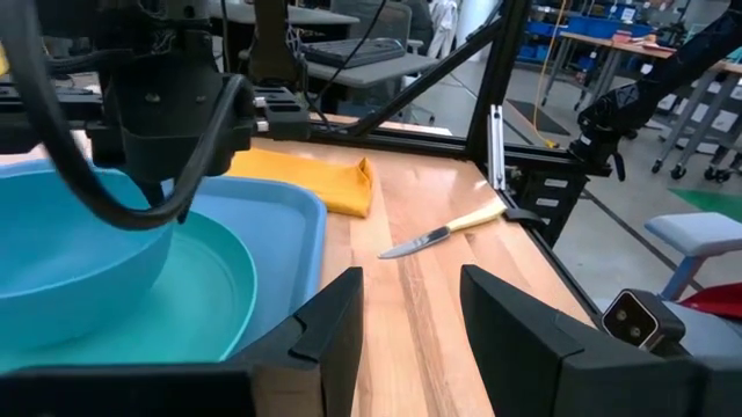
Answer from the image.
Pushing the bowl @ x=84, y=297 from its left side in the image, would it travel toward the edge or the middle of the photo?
The middle.
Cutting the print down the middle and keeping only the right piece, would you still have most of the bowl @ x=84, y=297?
No.
